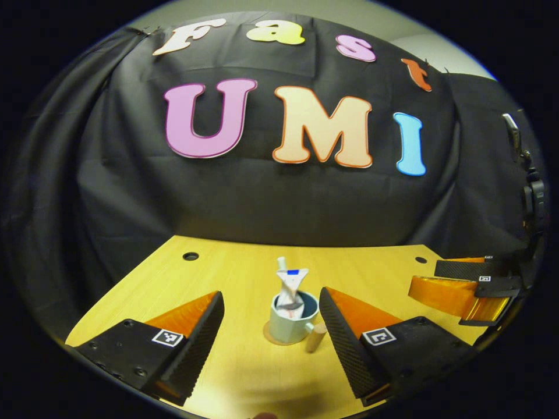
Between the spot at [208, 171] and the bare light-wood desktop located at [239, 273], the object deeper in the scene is the spot at [208, 171].
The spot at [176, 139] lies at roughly 0.489 metres from the camera.
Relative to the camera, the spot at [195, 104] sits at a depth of 0.455 metres.
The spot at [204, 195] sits 0.573 metres from the camera.
